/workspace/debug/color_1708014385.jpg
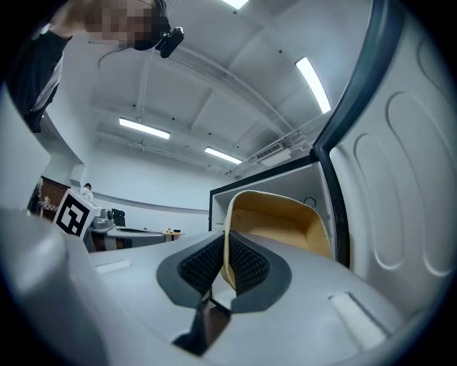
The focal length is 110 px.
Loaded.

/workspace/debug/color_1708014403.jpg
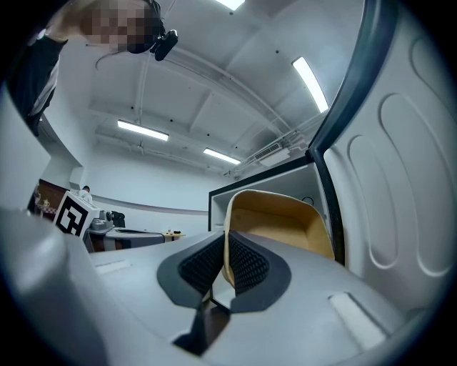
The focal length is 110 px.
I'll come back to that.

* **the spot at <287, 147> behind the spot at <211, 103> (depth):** 0.64m.
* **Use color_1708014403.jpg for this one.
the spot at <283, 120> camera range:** 2.57m.
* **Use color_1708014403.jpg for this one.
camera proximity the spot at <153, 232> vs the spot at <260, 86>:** The spot at <260, 86>.
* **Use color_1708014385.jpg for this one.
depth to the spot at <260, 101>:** 2.10m.
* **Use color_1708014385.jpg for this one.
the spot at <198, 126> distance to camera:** 2.69m.
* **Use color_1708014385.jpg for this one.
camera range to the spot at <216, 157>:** 3.93m.
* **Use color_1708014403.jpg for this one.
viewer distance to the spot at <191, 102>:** 2.02m.
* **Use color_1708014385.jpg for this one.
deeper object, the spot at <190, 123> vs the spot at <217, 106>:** The spot at <190, 123>.
